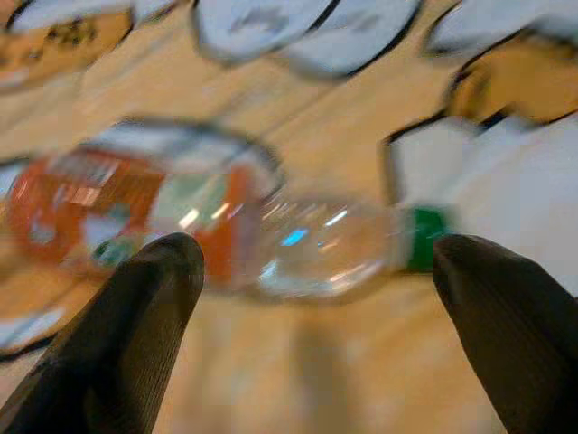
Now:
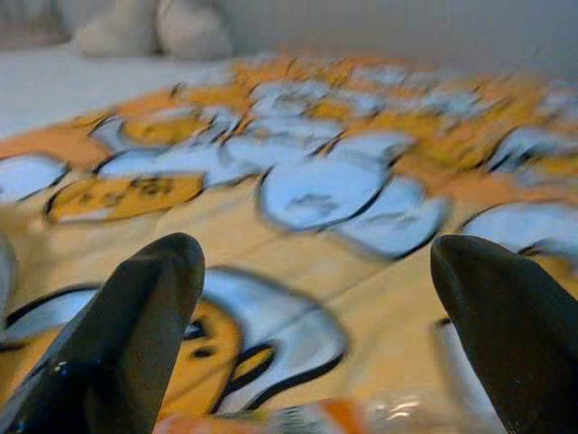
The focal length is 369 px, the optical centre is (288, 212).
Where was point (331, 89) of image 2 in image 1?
out of view
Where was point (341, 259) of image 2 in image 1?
[286, 84]
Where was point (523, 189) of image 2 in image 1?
out of view
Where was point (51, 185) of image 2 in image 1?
out of view
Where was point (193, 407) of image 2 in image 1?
hidden
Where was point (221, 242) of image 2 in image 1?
[150, 88]
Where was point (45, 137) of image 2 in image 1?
out of view
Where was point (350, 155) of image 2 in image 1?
out of view
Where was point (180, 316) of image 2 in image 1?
on the gripper
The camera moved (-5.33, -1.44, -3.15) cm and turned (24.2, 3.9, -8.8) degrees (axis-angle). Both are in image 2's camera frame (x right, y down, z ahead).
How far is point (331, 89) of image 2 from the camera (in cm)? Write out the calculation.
Same point in image 1: out of view, so can't triangulate
Estimated depth ≈ 78.8 cm
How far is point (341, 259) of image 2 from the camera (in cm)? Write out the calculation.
Same point in image 1: (286, 84)
Lens distortion: small
Without the rotation = (286, 84) rotated by (-24.2, -3.9, 8.8) degrees = (268, 243)
Parallax in x = 268 - 341 = -73 px
Pixels from centre = 268 - 288 = -20 px
Depth = (focal length * move right - pixels from centre * move ahead) / parallax = (369 * (-5.33) - (-20) * (-3.15)) / (-73) = (-1966.77 - 63) / (-73) = -2029.77 / (-73) = 27.8 cm
